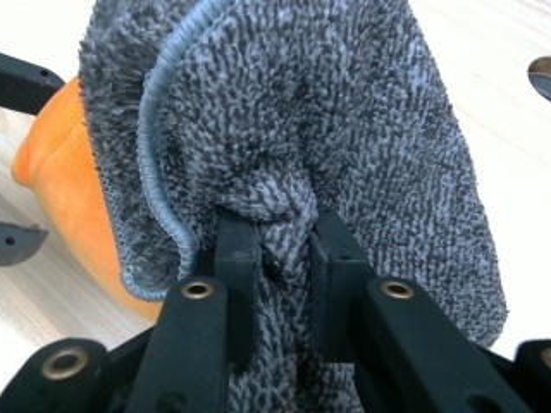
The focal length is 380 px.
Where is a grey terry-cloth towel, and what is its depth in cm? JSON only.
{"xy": [269, 112], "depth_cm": 8.6}
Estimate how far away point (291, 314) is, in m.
0.085
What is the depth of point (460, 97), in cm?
25.3
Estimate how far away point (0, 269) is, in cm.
19.1
